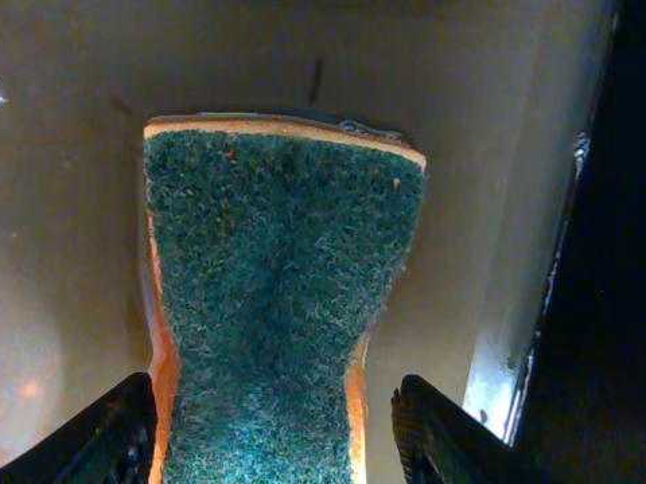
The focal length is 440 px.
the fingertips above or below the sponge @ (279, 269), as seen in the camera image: below
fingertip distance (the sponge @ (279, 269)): 3.1 centimeters
